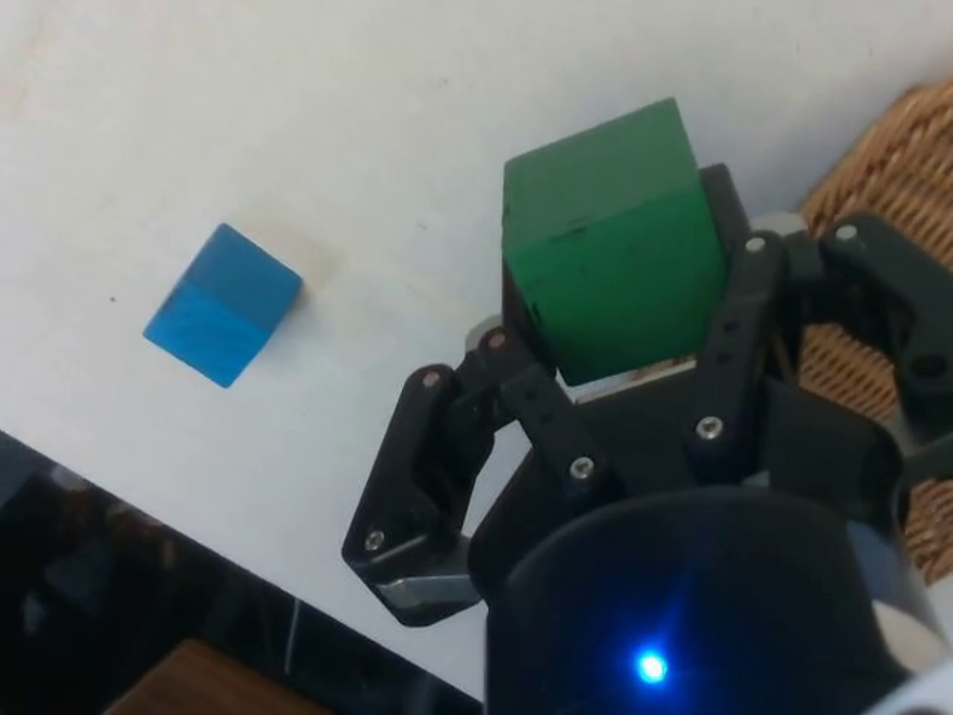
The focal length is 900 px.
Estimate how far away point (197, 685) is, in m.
0.849
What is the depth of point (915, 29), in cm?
34.3
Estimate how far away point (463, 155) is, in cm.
41.0
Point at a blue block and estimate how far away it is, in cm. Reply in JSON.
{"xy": [233, 297], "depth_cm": 43.5}
